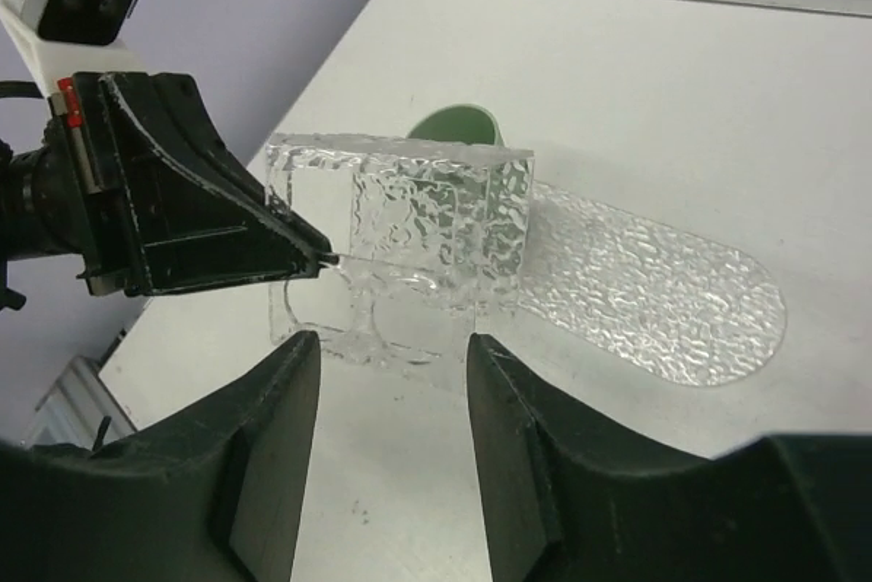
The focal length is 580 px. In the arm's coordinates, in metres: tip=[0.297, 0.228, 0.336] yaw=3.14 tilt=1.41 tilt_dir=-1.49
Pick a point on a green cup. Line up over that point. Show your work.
Green cup: pixel (455, 123)
Going straight down, the gripper lands at: (613, 508)
Offset right in the image ≈ -0.056 m
Offset up in the image ≈ 0.291 m
Image right, in the arm's axes = (cos(yaw), sin(yaw)) = (cos(3.14), sin(3.14)) = (-1.000, 0.002)
Image up, in the arm's axes = (-sin(yaw), cos(yaw)) = (-0.002, -1.000)
Move = offset right × image right + offset up × image up = -0.056 × (-1.000, 0.002) + 0.291 × (-0.002, -1.000) = (0.055, -0.291) m
New position = tip + move = (0.297, 0.228) + (0.055, -0.291) = (0.352, -0.063) m
Length of the move = √(0.055² + (-0.291)²) = 0.296 m
Lined up before moving (within 0.02 m)? 0.296 ≥ 0.02, so no
